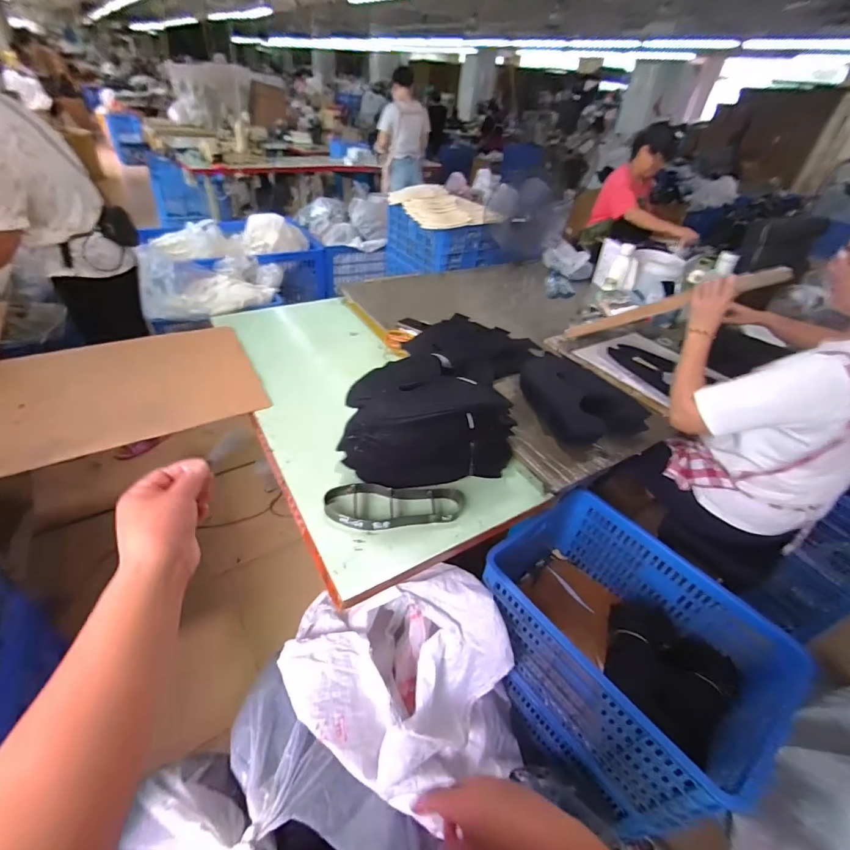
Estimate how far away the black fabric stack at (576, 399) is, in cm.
116.4
